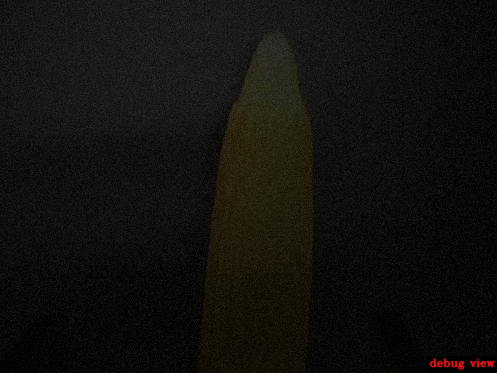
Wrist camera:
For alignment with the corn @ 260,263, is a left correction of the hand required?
No
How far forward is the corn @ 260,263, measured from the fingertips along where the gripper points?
0.053 metres
